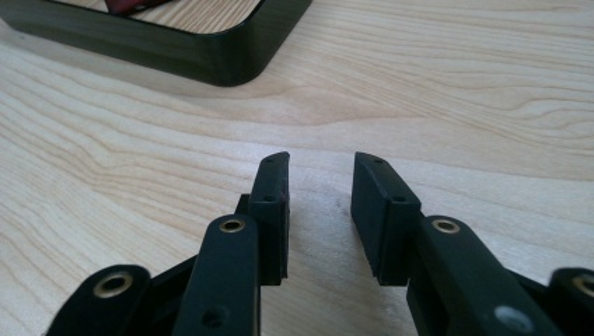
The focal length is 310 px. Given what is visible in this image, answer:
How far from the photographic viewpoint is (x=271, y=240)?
0.07m

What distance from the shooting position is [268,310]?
3.86 inches

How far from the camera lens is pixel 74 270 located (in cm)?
11.2

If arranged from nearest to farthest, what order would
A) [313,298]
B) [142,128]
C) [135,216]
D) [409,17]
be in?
1. [313,298]
2. [135,216]
3. [142,128]
4. [409,17]

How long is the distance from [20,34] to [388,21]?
0.766 ft

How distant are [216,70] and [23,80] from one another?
12.4 cm

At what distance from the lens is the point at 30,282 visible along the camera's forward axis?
0.364ft

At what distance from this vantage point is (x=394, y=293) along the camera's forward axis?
0.10 meters

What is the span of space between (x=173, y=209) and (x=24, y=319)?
0.196 ft

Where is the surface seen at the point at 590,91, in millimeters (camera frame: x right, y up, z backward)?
(123, 32, -127)

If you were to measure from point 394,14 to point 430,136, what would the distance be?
8.3cm

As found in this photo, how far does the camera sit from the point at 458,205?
10.9 centimetres

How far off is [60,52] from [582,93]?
0.891ft

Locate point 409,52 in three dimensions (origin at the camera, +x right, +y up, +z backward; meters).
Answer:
(0.056, 0.057, -0.150)

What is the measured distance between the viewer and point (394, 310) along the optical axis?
0.09m

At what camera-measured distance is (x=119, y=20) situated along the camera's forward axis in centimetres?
14.0

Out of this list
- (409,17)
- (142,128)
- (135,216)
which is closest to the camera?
(135,216)

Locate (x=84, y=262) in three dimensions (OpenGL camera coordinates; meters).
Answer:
(-0.079, -0.035, -0.113)

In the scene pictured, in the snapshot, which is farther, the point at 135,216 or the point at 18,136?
the point at 18,136

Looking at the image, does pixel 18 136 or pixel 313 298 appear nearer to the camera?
pixel 313 298

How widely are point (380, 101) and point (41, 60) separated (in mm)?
199

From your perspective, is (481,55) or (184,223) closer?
(184,223)

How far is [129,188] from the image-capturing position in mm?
127
